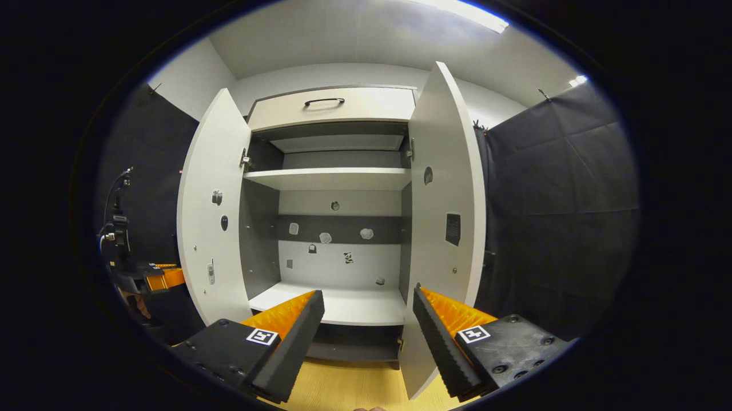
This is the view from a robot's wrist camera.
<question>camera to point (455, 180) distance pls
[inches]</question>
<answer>8.5 inches.</answer>
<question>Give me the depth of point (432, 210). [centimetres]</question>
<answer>31.3 centimetres.</answer>
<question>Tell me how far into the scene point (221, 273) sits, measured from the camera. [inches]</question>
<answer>13.8 inches.</answer>
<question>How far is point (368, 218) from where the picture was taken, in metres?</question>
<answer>0.800 metres.</answer>
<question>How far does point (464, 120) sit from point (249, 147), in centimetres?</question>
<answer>61.3 centimetres.</answer>
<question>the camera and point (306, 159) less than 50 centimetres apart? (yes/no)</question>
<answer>No.</answer>
